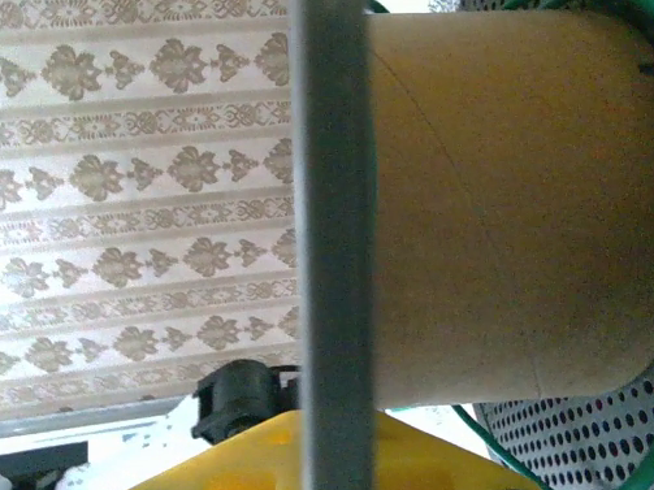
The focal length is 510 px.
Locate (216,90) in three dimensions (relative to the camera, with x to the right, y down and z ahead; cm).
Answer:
(-15.0, -20.9, 68.2)

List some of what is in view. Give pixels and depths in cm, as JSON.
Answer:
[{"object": "perforated flange", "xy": [577, 429], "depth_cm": 14.8}]

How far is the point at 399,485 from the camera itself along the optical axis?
7.2cm

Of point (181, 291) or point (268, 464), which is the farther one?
point (181, 291)

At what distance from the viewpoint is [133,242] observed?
2.460ft

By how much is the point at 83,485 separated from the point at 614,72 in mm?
556

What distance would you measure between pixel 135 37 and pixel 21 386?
1.928 feet

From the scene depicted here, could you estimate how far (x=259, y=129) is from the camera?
71.6 cm

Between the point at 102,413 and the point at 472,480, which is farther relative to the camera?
the point at 102,413

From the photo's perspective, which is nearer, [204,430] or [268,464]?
[268,464]

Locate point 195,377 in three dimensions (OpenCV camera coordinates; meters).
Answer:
(-0.227, 0.229, 0.873)

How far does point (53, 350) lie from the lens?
2.632ft

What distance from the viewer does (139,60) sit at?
64.7 centimetres

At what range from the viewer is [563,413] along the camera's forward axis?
0.155 meters

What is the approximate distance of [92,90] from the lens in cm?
65.2

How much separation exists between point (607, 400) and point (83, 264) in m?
0.756

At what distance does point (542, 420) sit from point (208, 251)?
26.14 inches

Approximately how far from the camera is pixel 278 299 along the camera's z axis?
0.840 metres
